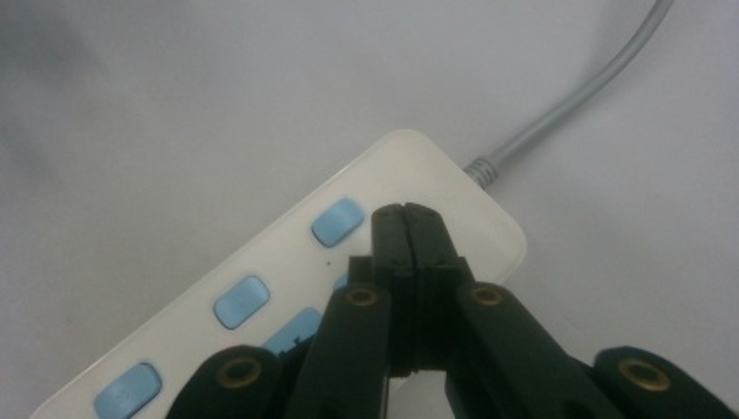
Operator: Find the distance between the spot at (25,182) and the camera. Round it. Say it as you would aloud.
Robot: seventeen centimetres
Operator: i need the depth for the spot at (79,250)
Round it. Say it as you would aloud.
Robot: sixteen centimetres
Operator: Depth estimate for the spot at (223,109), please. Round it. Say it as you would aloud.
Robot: eighteen centimetres
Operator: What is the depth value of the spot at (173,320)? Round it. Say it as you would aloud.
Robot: twelve centimetres
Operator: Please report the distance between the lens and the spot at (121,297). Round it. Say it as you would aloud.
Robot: fifteen centimetres
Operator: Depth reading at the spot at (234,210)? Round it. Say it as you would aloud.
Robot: seventeen centimetres
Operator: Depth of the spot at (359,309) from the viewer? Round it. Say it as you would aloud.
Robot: seven centimetres
